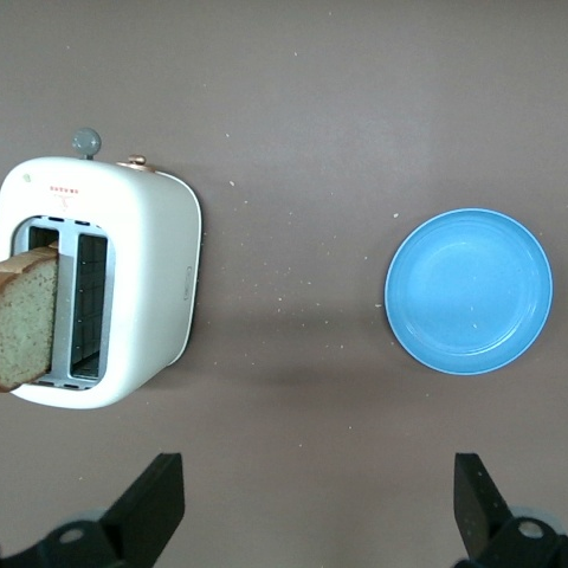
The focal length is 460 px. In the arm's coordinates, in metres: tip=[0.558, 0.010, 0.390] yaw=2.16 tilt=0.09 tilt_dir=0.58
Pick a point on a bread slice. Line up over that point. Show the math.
Bread slice: at (10, 296)
Where the gripper would land: (341, 282)
Error right in the image ≈ -0.242 m
Error up in the image ≈ 0.031 m, ignoring height (the point only appears below the landing spot because of the viewpoint)
Image right, in the arm's axes = (cos(yaw), sin(yaw)) = (cos(2.16), sin(2.16)) = (-0.556, 0.831)
Image up, in the arm's axes = (-sin(yaw), cos(yaw)) = (-0.831, -0.556)
Move = error right × image right + error up × image up = -0.242 × (-0.556, 0.831) + 0.031 × (-0.831, -0.556) = (0.109, -0.218) m
New position = tip + move = (0.558, 0.010) + (0.109, -0.218) = (0.667, -0.208) m
Length of the move = √(0.109² + (-0.218)²) = 0.244 m
Lined up already (within 0.02 m)? 0.244 ≥ 0.02, so no
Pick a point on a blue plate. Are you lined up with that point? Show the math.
Blue plate: at (470, 281)
Where the gripper would land: (341, 282)
Error right in the image ≈ 0.155 m
Error up in the image ≈ -0.002 m
Image right, in the arm's axes = (cos(yaw), sin(yaw)) = (cos(2.16), sin(2.16)) = (-0.556, 0.831)
Image up, in the arm's axes = (-sin(yaw), cos(yaw)) = (-0.831, -0.556)
Move = error right × image right + error up × image up = 0.155 × (-0.556, 0.831) + (-0.002) × (-0.831, -0.556) = (-0.085, 0.130) m
New position = tip + move = (0.558, 0.010) + (-0.085, 0.130) = (0.473, 0.140) m
Length of the move = √((-0.085)² + 0.130²) = 0.155 m
Lined up (within 0.02 m)? 0.155 ≥ 0.02, so no
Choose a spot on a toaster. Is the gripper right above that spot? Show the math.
Toaster: at (123, 219)
Where the gripper would land: (341, 282)
Error right in the image ≈ -0.179 m
Error up in the image ≈ 0.083 m
Image right, in the arm's axes = (cos(yaw), sin(yaw)) = (cos(2.16), sin(2.16)) = (-0.556, 0.831)
Image up, in the arm's axes = (-sin(yaw), cos(yaw)) = (-0.831, -0.556)
Move = error right × image right + error up × image up = -0.179 × (-0.556, 0.831) + 0.083 × (-0.831, -0.556) = (0.031, -0.195) m
New position = tip + move = (0.558, 0.010) + (0.031, -0.195) = (0.589, -0.185) m
Length of the move = √(0.031² + (-0.195)²) = 0.197 m
Lined up (within 0.02 m)? 0.197 ≥ 0.02, so no
